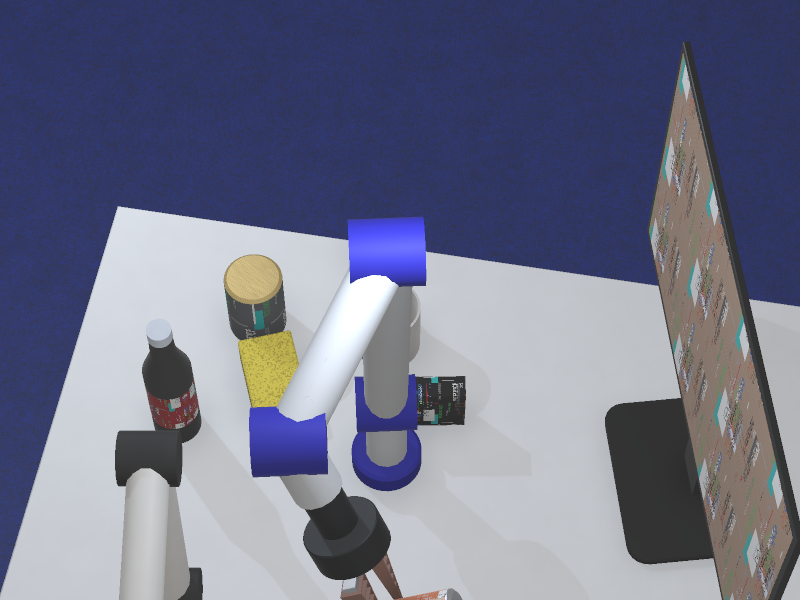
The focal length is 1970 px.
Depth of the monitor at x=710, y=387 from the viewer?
About 7.3 feet
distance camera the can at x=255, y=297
About 8.1 feet
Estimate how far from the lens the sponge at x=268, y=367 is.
About 8.2 feet
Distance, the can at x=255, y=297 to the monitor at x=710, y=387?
About 1.9 feet
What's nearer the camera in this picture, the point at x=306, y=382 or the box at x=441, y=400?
The point at x=306, y=382
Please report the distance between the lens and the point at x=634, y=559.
About 7.8 feet
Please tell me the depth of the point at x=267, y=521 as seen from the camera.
About 7.9 feet
